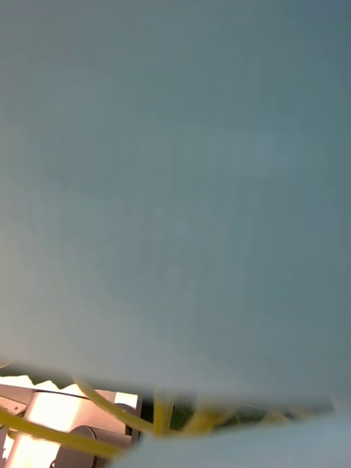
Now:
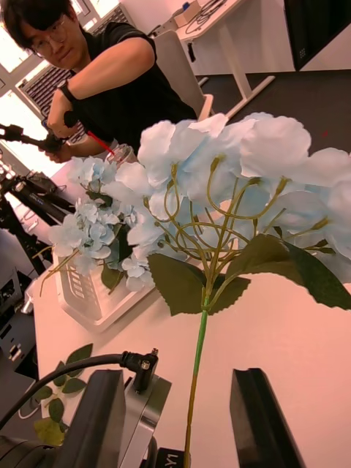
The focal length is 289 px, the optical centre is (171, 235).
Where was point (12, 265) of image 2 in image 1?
out of view
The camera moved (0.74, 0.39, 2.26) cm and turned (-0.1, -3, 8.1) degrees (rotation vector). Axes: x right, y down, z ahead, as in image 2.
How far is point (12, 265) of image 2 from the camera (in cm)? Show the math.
Same point in image 1: out of view, so can't triangulate
Depth ~ 287.5 cm
